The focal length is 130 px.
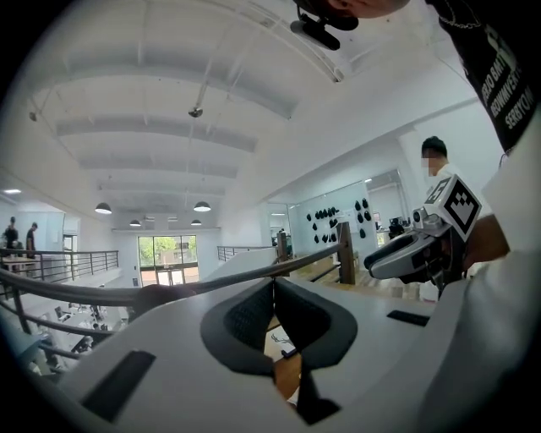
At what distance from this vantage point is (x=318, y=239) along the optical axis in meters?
3.885

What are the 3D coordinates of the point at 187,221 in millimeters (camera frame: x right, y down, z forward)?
(-3837, 309, 5227)

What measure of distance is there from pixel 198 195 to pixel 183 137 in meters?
2.998

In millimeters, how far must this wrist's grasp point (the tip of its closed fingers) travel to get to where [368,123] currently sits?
1964

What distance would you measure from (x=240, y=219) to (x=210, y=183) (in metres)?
1.913

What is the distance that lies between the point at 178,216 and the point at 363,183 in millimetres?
6873

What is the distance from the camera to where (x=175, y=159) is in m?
3.050

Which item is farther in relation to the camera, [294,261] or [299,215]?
[299,215]

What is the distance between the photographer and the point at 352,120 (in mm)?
1287

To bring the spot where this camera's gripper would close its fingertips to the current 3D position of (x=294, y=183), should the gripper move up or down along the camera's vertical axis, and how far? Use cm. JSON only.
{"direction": "up", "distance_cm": 66.1}

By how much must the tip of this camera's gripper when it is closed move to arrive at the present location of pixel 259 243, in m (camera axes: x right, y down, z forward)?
(-0.349, 0.763, 3.443)

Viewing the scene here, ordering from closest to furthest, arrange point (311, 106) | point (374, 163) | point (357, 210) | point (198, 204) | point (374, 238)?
point (311, 106) → point (374, 163) → point (374, 238) → point (357, 210) → point (198, 204)

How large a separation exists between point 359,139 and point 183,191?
217.21 inches

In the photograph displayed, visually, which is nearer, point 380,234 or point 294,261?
point 294,261

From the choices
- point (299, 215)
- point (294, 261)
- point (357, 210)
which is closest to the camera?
point (294, 261)

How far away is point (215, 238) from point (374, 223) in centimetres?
584.4

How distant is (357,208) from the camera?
2.909m

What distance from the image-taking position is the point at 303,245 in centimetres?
434.7

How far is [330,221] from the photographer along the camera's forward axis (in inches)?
139.47

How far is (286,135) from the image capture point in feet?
7.591

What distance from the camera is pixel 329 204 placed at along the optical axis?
11.757ft

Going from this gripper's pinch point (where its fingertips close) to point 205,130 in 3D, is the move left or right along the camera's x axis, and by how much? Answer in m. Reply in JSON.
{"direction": "left", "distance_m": 1.505}

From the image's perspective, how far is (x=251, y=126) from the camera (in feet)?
8.389

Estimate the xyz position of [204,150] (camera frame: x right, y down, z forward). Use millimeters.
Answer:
(-1813, -1768, 3057)

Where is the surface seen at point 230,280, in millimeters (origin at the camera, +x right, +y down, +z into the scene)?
(-218, 349, 622)

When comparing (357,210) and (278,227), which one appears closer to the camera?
(357,210)

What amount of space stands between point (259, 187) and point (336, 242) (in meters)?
2.642
